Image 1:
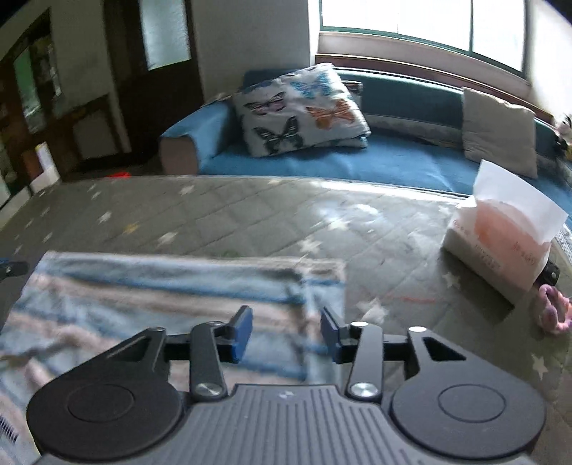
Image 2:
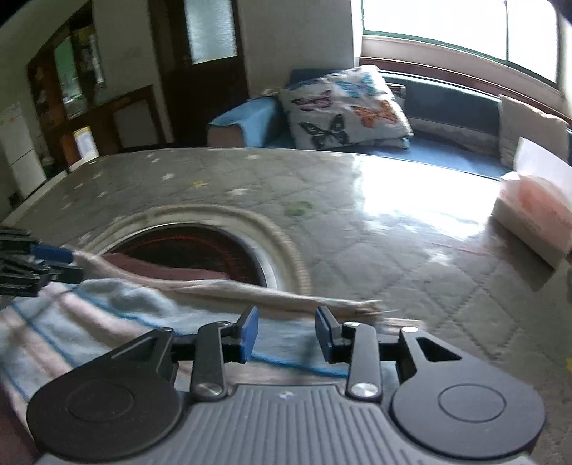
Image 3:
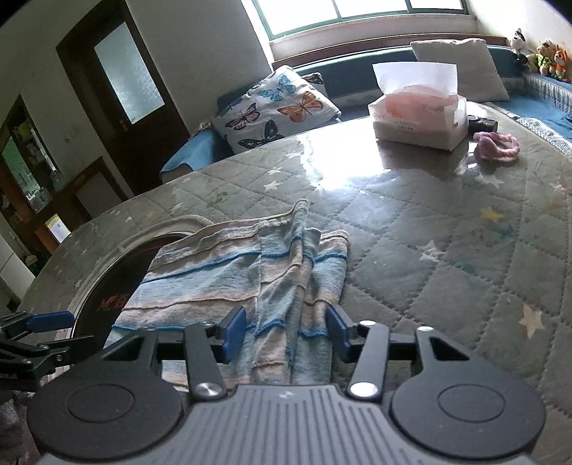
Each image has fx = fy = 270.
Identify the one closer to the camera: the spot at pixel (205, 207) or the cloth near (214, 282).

cloth near (214, 282)

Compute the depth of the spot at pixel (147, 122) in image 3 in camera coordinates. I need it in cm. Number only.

190.1

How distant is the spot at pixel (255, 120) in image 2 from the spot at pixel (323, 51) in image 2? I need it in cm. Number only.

79.4

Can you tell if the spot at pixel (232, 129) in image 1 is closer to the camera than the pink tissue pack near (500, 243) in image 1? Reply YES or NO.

NO

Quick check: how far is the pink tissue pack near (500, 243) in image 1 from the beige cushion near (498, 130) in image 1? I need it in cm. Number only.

151.6

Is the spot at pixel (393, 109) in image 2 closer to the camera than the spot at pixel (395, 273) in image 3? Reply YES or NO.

NO

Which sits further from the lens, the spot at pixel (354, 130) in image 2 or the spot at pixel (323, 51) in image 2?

spot at pixel (323, 51) in image 2

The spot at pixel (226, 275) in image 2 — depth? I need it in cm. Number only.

23.4

